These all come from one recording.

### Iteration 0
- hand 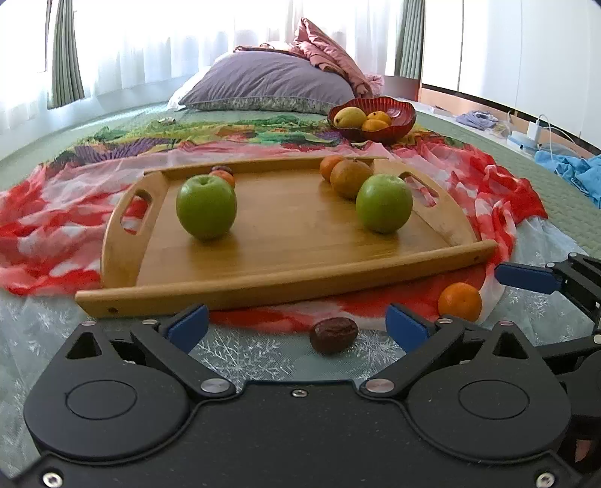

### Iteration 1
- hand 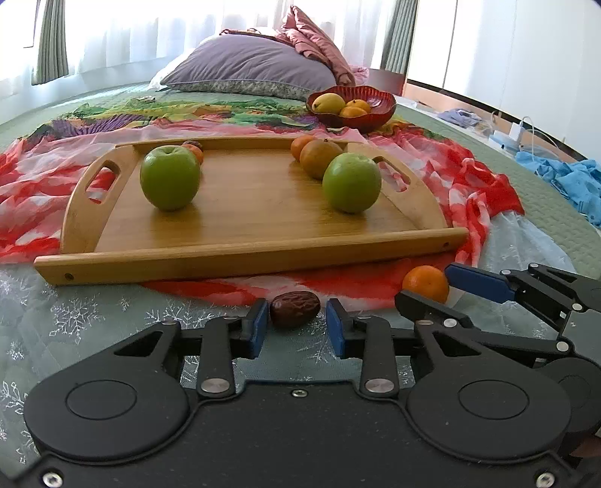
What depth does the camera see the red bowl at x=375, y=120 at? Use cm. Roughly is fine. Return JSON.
{"estimate_cm": 55}
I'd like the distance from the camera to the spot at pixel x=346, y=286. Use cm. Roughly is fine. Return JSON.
{"estimate_cm": 19}
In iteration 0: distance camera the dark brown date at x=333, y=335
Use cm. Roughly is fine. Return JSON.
{"estimate_cm": 16}
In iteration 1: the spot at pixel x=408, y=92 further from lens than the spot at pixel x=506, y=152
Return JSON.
{"estimate": true}
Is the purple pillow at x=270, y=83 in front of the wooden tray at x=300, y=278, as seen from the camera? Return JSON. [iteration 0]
{"estimate": false}
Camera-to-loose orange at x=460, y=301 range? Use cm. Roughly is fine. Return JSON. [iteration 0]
{"estimate_cm": 17}
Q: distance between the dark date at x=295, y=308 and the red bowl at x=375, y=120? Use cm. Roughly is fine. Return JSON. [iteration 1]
{"estimate_cm": 51}
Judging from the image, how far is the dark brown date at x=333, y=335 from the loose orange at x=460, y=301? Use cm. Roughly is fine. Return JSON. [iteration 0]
{"estimate_cm": 10}
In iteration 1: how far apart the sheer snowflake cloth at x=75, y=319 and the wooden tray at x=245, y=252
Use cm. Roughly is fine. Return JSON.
{"estimate_cm": 13}
